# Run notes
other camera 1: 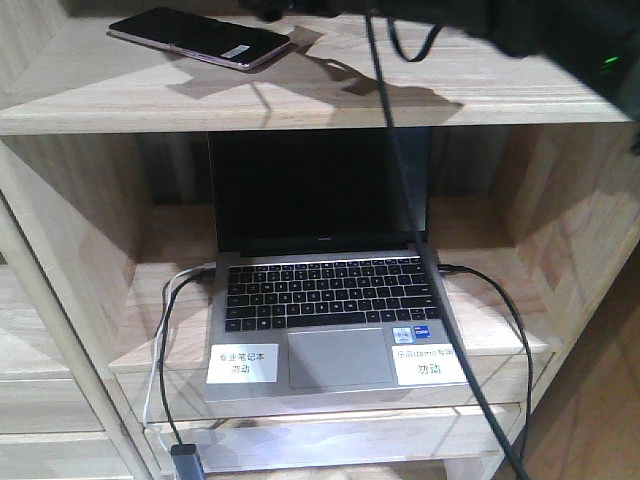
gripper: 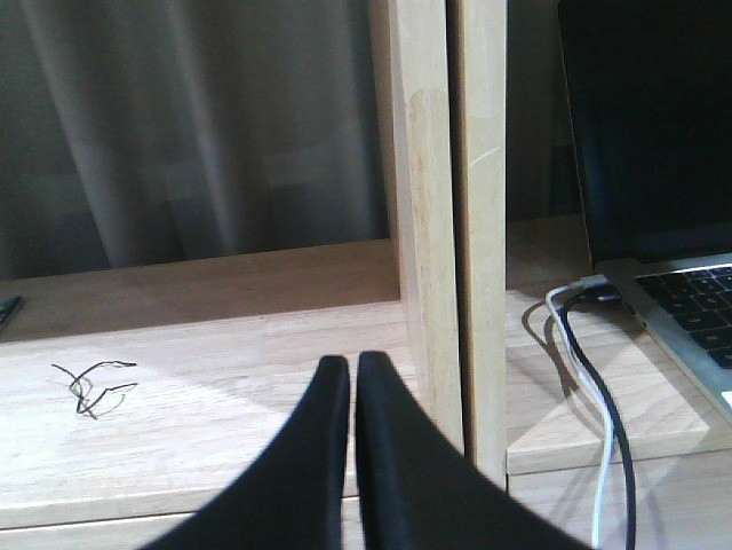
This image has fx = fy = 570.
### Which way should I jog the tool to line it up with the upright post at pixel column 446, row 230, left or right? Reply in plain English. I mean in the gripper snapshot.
Going by the photo, right.

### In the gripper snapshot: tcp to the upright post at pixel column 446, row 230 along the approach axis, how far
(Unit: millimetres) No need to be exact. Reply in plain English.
Estimated 138 mm.

